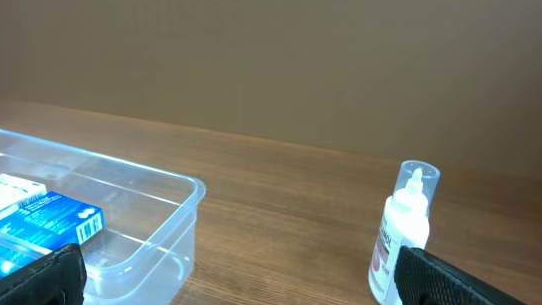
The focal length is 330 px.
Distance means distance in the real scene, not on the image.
The estimated distance from the point at (185, 129) to the point at (217, 53) is 17.3 centimeters.
From the lens, the point at (241, 171) is about 53.0 centimeters away.
The distance between the lens and the point at (12, 74) is 74.5 centimeters.
